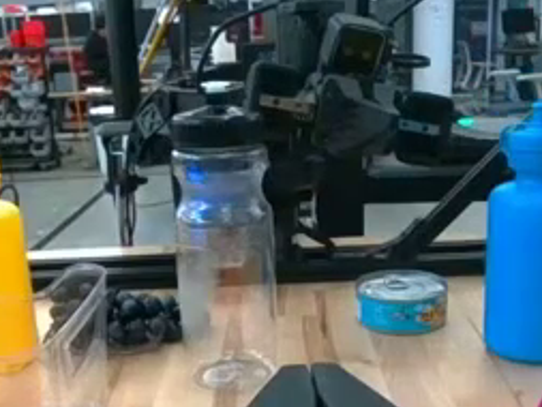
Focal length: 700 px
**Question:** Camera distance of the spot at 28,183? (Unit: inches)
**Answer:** 209.2 inches

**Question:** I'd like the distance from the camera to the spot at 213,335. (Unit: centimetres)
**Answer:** 50.8 centimetres

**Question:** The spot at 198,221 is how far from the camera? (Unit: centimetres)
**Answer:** 49.2 centimetres

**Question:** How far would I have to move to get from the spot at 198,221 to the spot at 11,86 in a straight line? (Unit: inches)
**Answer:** 205.8 inches

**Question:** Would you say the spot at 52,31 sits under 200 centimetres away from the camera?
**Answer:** no

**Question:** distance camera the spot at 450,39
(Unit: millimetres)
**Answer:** 4814 millimetres

